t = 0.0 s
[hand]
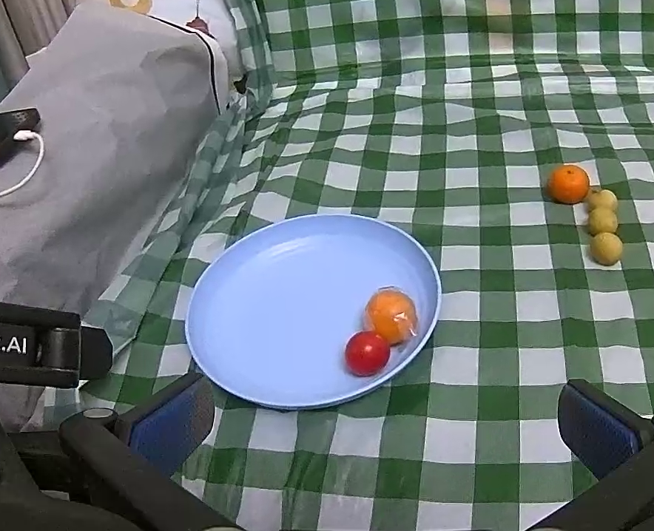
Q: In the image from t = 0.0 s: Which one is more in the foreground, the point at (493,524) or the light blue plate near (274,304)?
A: Looking at the point at (493,524) and the light blue plate near (274,304), what sits nearer the lens is the point at (493,524).
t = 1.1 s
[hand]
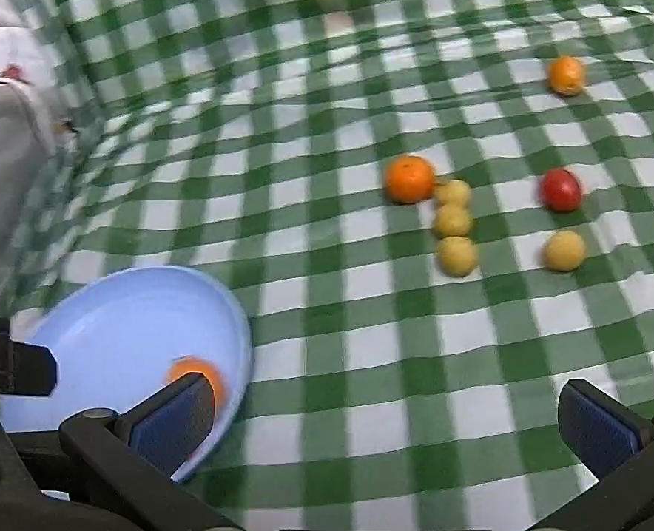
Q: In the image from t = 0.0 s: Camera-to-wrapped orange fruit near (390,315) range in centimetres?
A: The wrapped orange fruit near (390,315) appears at a camera distance of 38.7 centimeters.
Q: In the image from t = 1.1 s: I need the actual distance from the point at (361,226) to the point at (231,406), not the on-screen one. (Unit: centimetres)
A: From the point at (361,226) to the point at (231,406) it is 17.8 centimeters.
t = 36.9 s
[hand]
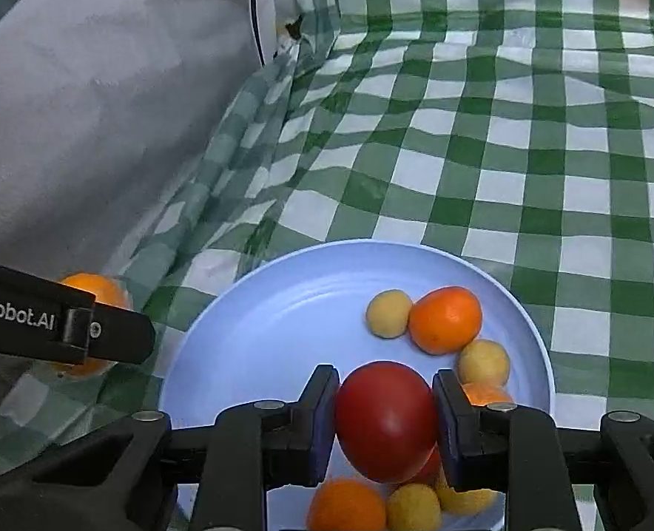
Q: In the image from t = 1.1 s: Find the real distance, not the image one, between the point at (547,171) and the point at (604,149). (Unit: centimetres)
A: A string stretched from the point at (547,171) to the point at (604,149) would measure 5.7 centimeters.
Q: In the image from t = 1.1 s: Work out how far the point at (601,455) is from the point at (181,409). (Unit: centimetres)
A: The actual distance between the point at (601,455) and the point at (181,409) is close to 8.9 centimeters.
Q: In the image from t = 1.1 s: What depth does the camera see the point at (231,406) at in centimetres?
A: Relative to the camera, the point at (231,406) sits at a depth of 31.3 centimeters.
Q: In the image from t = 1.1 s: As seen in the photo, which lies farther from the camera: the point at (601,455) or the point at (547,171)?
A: Of the point at (601,455) and the point at (547,171), the more remote from the camera is the point at (547,171).
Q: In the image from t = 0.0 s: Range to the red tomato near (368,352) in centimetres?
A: The distance between the camera and the red tomato near (368,352) comes out to 37.7 centimeters.
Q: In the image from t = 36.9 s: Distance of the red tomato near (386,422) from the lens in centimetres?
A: The camera is separated from the red tomato near (386,422) by 12.5 centimeters.
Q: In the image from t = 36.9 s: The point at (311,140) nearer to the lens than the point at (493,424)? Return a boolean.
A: False
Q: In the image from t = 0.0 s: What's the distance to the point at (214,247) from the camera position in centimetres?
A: The depth of the point at (214,247) is 50.1 centimeters.
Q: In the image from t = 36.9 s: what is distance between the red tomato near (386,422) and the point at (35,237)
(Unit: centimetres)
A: The red tomato near (386,422) and the point at (35,237) are 28.5 centimeters apart.
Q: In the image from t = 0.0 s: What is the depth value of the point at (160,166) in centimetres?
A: The point at (160,166) lies at roughly 57.6 centimeters from the camera.
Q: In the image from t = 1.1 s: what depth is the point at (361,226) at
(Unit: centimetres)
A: Relative to the camera, the point at (361,226) sits at a depth of 42.5 centimeters.
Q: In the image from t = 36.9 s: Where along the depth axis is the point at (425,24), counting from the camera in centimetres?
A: The point at (425,24) has a depth from the camera of 54.7 centimeters.
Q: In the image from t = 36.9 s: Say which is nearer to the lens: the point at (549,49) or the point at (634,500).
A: The point at (549,49) and the point at (634,500) differ in depth, and the closer of them is the point at (634,500).
